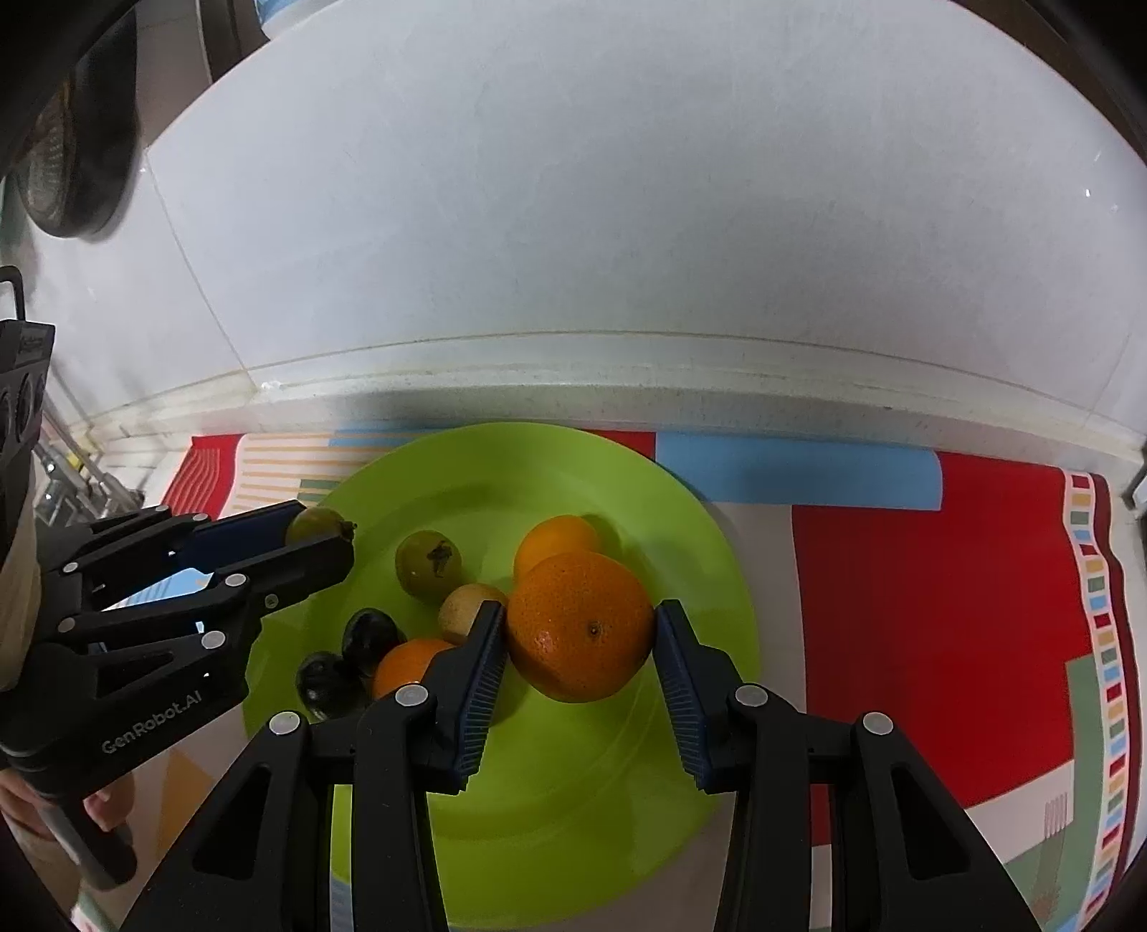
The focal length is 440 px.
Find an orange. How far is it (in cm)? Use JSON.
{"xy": [579, 616], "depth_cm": 10.3}
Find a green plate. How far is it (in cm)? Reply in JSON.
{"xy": [579, 801], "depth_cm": 12.0}
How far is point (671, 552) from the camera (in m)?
0.167
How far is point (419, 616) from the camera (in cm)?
17.3
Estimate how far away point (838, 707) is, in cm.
13.3
